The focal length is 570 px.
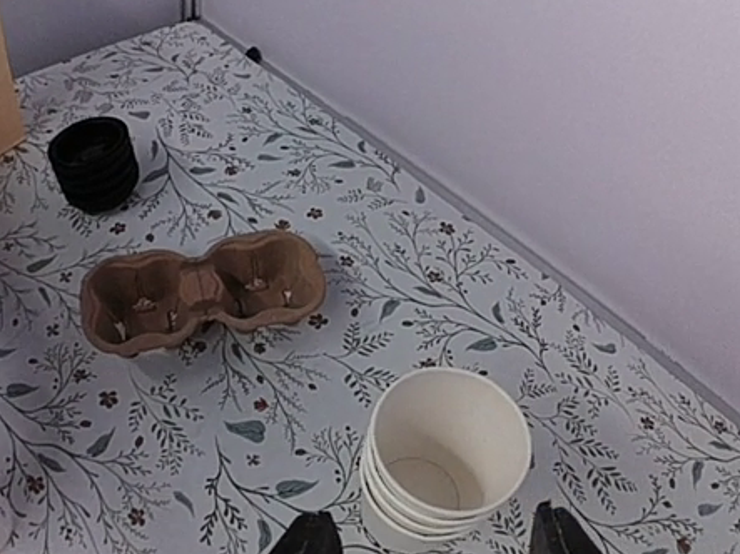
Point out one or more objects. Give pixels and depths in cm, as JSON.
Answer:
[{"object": "brown two-cup carrier", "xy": [206, 289], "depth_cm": 46.9}]

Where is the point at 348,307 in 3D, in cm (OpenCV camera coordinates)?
(-2.0, 2.9, 53.5)

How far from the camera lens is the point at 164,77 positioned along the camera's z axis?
75.0 centimetres

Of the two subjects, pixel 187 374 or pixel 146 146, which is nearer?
pixel 187 374

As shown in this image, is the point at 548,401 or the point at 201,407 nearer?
the point at 201,407

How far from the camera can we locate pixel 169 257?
488 millimetres

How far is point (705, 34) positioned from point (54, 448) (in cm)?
63.1

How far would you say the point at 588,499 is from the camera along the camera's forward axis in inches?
17.04

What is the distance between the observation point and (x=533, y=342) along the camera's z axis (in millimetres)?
537

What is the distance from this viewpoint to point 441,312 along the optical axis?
0.55 metres

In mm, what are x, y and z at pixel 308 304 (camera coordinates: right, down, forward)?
(-52, 23, 476)

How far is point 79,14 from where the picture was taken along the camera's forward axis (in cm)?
77.9

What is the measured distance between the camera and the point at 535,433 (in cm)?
47.2

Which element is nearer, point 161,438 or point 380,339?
point 161,438

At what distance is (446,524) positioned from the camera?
27.4 centimetres

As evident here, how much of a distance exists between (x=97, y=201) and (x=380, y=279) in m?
0.30

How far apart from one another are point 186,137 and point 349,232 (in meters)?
0.25

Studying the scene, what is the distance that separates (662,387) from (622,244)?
15.5cm
